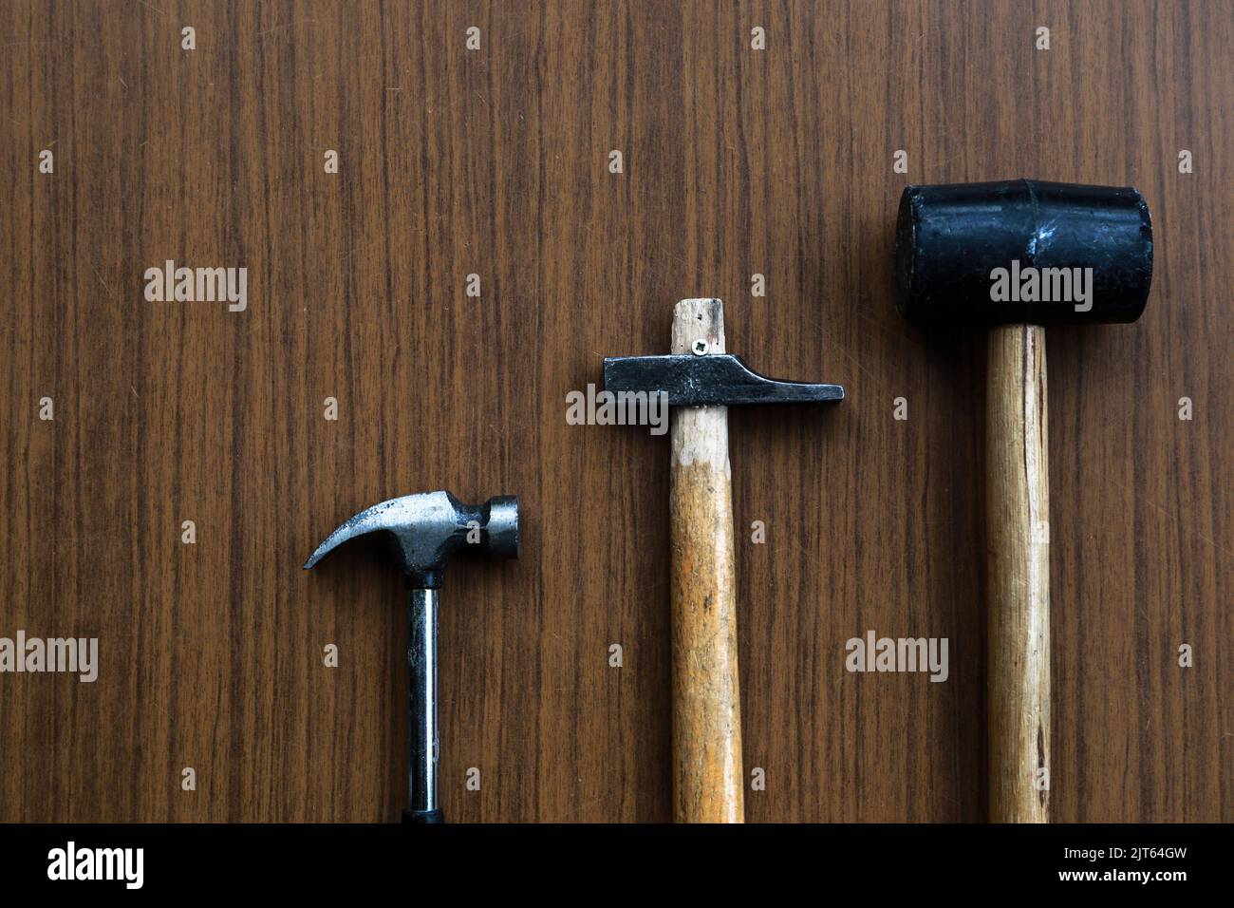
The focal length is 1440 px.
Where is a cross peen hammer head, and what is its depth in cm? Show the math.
Position in the image: (708, 381)
Opposite edges: (605, 370), (842, 395)
Apparent span = sqrt((842 - 605)^2 + (395 - 370)^2) = 238 px
Actual span ≈ 11.3 cm
Distance = focal length * actual span / apparent span = 1440 * 11.3 / 238 = 68.4 cm
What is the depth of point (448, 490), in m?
0.706
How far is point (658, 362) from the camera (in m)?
0.684
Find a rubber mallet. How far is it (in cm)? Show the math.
Position in the image: (1019, 293)
Opposite edges: (1015, 822), (1019, 179)
Apparent span = sqrt((1019 - 1015)^2 + (822 - 179)^2) = 643 px
Actual span ≈ 29.3 cm
Distance = focal length * actual span / apparent span = 1440 * 29.3 / 643 = 65.6 cm
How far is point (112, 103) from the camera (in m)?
0.730
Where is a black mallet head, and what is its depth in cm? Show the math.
Position in the image: (1022, 254)
Opposite edges: (896, 254), (1150, 254)
Apparent span = 1150 - 896 = 254 px
Actual span ≈ 11.6 cm
Distance = focal length * actual span / apparent span = 1440 * 11.6 / 254 = 65.8 cm
